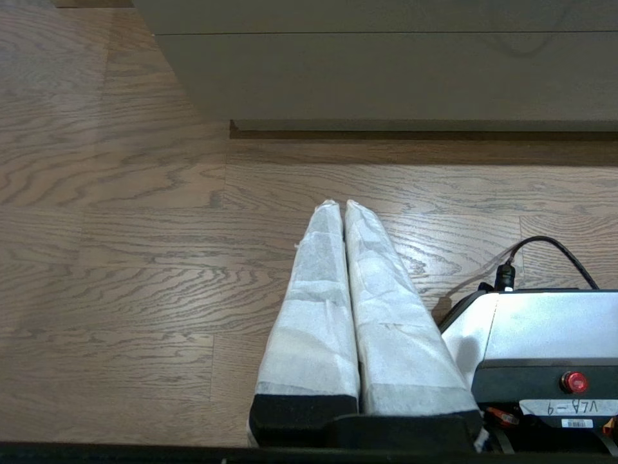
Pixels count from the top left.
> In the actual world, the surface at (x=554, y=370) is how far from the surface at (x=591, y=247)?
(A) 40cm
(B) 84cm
A
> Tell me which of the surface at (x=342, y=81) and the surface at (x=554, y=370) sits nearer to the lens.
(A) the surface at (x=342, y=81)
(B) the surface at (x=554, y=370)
B
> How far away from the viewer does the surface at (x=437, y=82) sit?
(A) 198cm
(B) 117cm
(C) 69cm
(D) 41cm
C
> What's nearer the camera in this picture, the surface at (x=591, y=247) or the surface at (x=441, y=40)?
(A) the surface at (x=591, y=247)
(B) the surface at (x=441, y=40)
B
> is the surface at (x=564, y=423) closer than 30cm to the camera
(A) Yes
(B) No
B
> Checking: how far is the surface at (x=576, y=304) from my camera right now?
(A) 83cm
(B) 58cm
B
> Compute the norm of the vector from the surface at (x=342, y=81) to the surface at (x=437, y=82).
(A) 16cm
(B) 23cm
A
